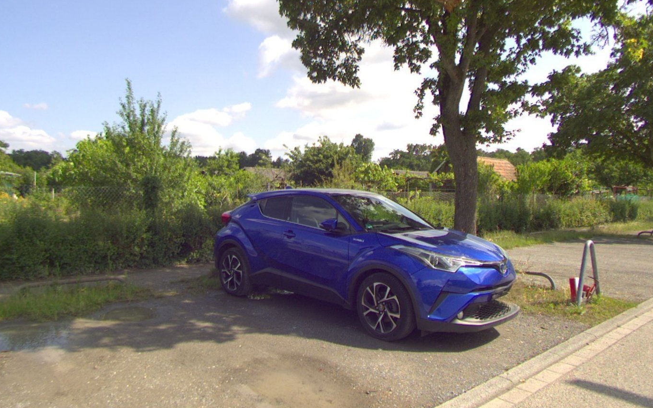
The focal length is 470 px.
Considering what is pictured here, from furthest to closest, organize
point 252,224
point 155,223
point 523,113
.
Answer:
point 155,223
point 523,113
point 252,224

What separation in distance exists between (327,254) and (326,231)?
0.26 m

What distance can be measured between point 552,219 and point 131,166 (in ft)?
59.7

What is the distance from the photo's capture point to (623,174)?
1572 inches

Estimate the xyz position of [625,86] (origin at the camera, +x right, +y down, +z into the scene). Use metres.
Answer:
(11.03, -4.25, 18.82)

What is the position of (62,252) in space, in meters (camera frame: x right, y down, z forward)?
(-4.40, 0.78, 7.52)

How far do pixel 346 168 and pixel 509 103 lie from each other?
17.1 m

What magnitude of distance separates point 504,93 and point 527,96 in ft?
2.25

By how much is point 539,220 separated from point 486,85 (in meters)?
14.7

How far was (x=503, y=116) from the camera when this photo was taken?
670 centimetres

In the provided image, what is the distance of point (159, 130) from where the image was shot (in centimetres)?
1397

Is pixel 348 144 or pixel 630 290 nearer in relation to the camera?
pixel 630 290

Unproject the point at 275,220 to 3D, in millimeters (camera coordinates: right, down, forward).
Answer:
(-686, 214, 6238)

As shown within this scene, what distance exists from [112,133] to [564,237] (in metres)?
14.9

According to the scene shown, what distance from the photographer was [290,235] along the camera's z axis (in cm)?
590

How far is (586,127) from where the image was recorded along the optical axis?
59.7 ft

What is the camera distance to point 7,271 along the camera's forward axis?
7042mm

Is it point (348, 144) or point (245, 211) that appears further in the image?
point (348, 144)

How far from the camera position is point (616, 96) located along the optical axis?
17.1 metres

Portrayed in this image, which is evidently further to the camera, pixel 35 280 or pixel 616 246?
pixel 616 246

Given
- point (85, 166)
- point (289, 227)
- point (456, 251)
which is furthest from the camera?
point (85, 166)

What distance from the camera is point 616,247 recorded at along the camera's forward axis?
48.0 feet

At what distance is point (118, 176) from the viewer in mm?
12596
